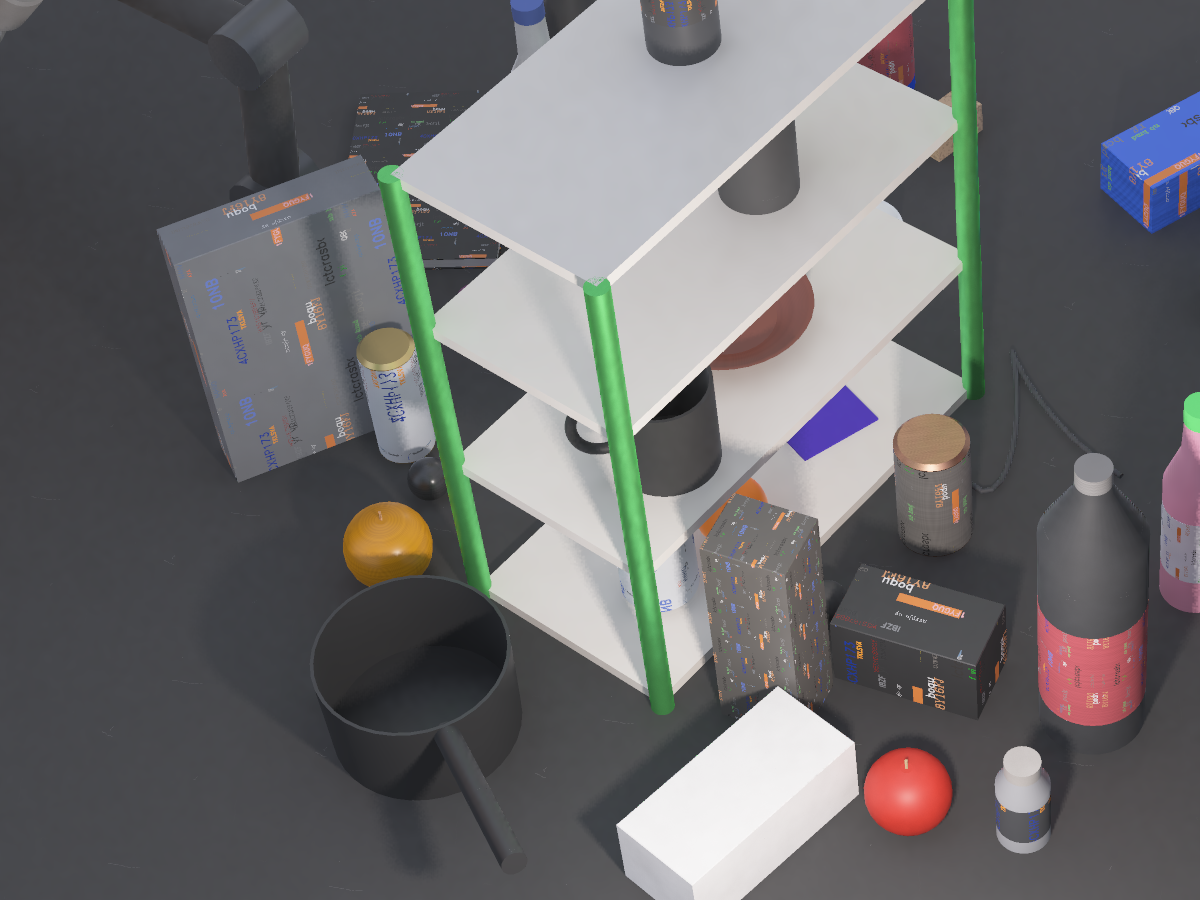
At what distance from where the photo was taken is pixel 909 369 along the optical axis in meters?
2.93

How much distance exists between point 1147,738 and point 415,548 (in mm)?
652

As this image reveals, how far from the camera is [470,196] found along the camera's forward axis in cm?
242.0

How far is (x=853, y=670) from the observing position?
2.70 m

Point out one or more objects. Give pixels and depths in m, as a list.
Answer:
- can (396, 395): 2.865 m

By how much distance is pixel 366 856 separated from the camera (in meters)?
2.65

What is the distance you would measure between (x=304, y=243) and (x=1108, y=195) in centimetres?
80.5

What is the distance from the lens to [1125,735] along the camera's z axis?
2630 mm

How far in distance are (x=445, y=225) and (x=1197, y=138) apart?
728 millimetres

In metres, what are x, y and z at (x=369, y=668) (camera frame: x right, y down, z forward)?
(-0.201, 0.190, 2.778)

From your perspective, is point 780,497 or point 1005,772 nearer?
point 1005,772

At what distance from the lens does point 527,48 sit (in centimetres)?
291.4

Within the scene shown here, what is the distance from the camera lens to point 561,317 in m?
2.56

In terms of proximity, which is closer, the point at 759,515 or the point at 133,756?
the point at 759,515

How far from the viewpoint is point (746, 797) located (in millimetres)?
2558

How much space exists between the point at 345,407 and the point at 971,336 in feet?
1.89

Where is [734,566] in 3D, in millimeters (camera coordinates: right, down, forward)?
(107, 93, 2539)
